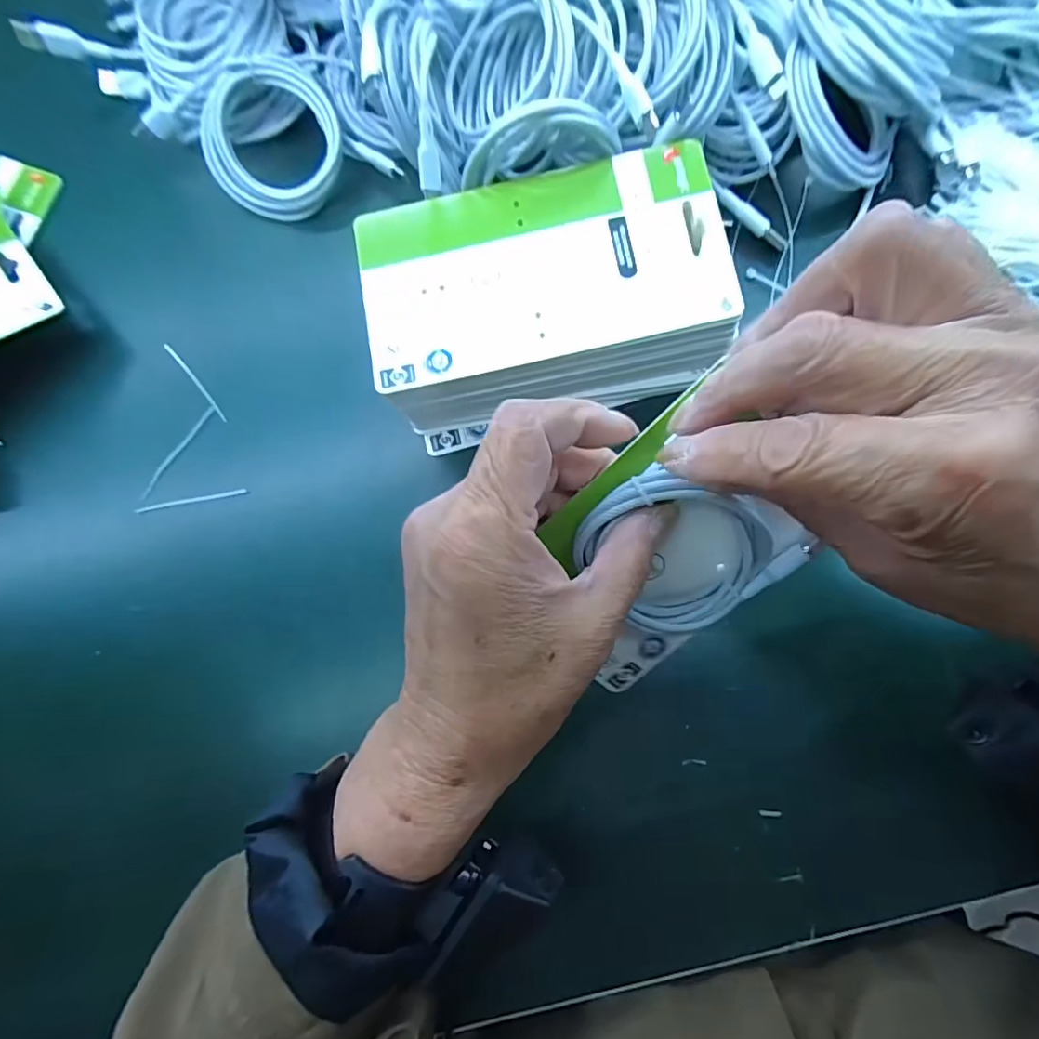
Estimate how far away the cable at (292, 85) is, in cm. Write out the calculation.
Edge pixels: (270, 55), (271, 220)
Actual size ≈ 10.0 cm
Apparent size = √((271 − 270)² + (220 − 55)²) = 165 px
Focal length ≈ 540 px
Distance = focal length × actual size / apparent size = 540 × 10.0 / 165 = 32.7 cm
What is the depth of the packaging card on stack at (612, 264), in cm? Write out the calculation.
Edge pixels: (365, 304), (723, 225)
Actual size ≈ 18.2 cm
Apparent size = √((723 − 365)² + (304 − 225)²) = 367 px
Distance = focal length × actual size / apparent size = 540 × 18.2 / 367 = 26.8 cm
